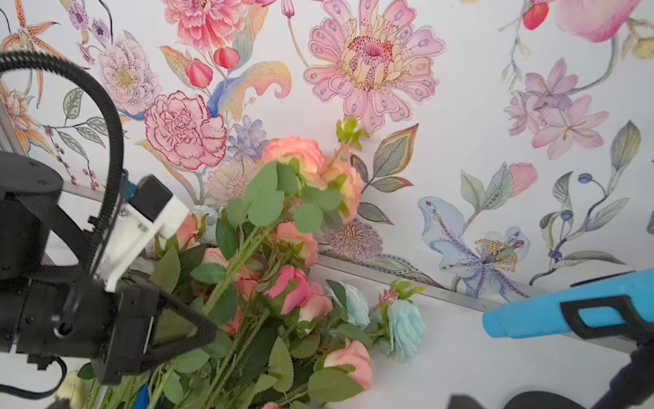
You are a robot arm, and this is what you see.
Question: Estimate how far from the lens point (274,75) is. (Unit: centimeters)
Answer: 48.1 cm

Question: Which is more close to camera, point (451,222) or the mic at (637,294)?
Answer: the mic at (637,294)

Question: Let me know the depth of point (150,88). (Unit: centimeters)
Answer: 53.7 cm

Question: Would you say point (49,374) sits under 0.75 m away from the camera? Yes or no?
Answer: yes

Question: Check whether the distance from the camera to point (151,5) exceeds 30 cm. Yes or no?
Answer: yes

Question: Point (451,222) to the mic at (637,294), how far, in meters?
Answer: 0.238 m

